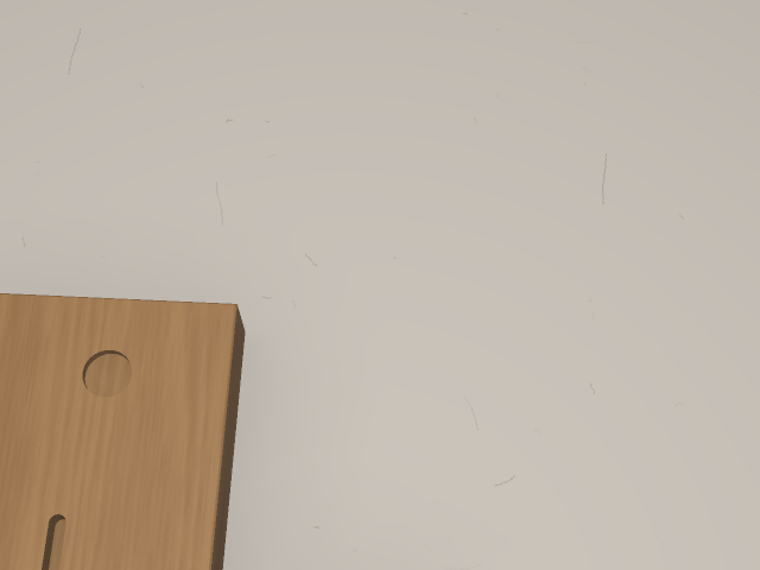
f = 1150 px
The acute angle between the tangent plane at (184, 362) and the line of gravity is 90°.
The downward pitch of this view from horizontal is 68°.
